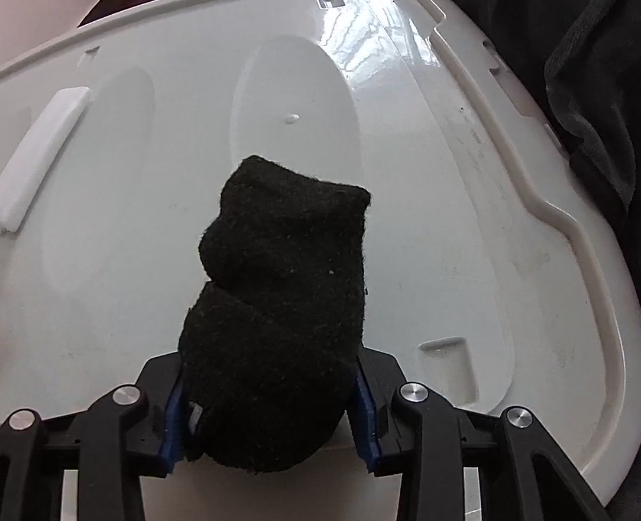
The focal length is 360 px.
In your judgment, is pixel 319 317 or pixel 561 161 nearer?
pixel 319 317

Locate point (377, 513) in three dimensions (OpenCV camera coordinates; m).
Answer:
(0.022, 0.086, 0.101)

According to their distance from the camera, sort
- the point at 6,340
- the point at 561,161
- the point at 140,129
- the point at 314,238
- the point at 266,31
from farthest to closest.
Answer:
the point at 266,31 > the point at 140,129 > the point at 561,161 > the point at 6,340 > the point at 314,238

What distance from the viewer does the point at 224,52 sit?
22.2 centimetres

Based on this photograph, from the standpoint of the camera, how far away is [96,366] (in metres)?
0.13

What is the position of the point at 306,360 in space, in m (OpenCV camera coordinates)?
(-0.003, 0.023, 0.080)

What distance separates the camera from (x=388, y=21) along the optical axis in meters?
0.23

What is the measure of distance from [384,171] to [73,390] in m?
0.17

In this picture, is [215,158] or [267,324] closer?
[267,324]

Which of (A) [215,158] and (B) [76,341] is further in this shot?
(A) [215,158]

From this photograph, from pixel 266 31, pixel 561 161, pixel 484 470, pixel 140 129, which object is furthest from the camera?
pixel 266 31

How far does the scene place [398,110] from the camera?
183 millimetres

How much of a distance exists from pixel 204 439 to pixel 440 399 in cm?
5.7

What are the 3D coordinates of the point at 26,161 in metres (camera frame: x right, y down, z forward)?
(-0.182, -0.061, 0.166)

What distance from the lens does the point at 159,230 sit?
15.5 centimetres

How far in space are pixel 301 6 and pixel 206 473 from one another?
1.041 ft

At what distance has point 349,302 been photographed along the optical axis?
0.300ft

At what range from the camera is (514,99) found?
0.587ft

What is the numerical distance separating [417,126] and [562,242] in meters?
0.09

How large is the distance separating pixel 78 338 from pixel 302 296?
0.11 metres

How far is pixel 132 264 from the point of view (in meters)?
0.15

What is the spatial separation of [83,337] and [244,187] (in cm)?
10.3

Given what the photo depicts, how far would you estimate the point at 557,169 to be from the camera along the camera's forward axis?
0.15m
